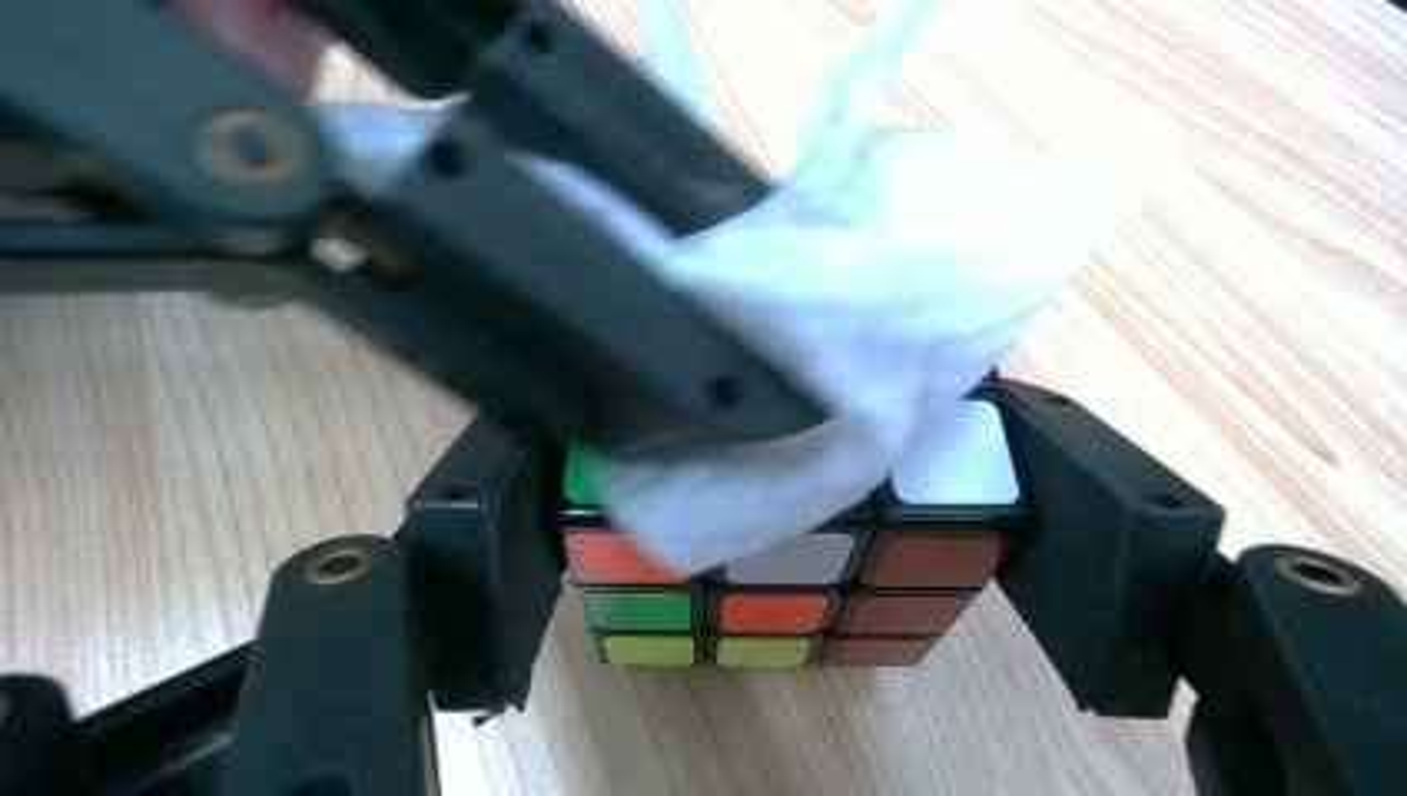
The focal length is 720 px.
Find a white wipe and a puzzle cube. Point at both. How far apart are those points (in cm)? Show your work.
White wipe: at (864, 313), depth ≈ 5.1 cm
Puzzle cube: at (781, 605), depth ≈ 10.8 cm
Offset in the image plane ≈ 3.7 cm
Depth offset = 10.8 − 5.1 = 5.7 cm
Distance = √(offset in the image plane² + depth offset²) = √(3.7² + 5.7²) = 6.8 cm
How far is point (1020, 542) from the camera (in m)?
0.094
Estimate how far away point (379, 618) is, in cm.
6.7
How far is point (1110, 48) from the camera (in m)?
0.250
